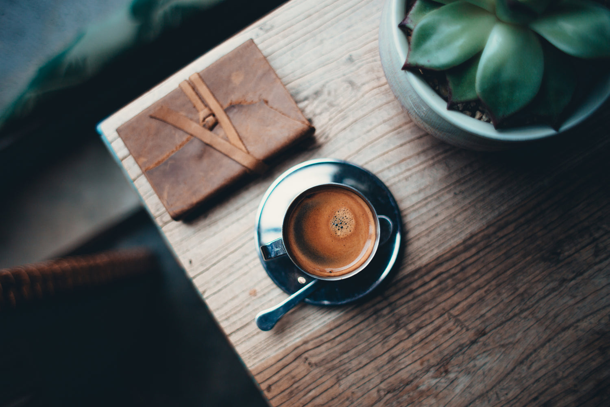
Pixel (x=385, y=149) has a depth from the camera of 31.3 cm.
In this image, the depth of the leather tie strap near (x=208, y=138) is roughly 29.5 cm.
The camera depth at the metal spoon near (x=285, y=306) is 28.8 cm.
The brown leather cover near (x=201, y=160) has a depth from the camera of 29.8 cm.
The green succulent leaf near (x=508, y=70) lies at roughly 20.5 cm from the camera.
The distance of the green succulent leaf near (x=508, y=70) from pixel (x=522, y=263) is about 17.0 cm.
The camera sees the espresso cup near (x=327, y=232) at a depth of 29.8 cm.
Measured from the camera, pixel (x=481, y=332) is 30.6 cm away.
